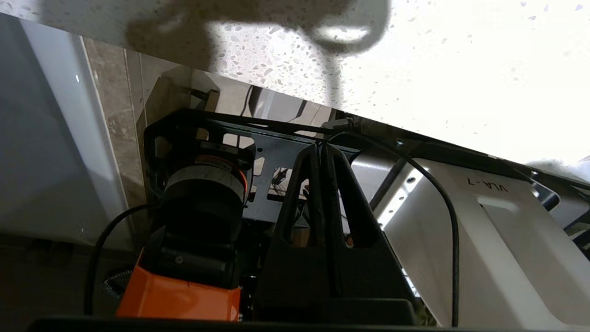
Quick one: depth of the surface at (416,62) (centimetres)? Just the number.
20.1

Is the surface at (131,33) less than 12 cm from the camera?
Nope.

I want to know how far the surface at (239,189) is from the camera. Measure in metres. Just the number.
0.321

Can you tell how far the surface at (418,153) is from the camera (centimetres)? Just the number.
36.8

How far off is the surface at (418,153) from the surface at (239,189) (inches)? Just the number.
8.6

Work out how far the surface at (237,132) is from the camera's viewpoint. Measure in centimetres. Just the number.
32.3

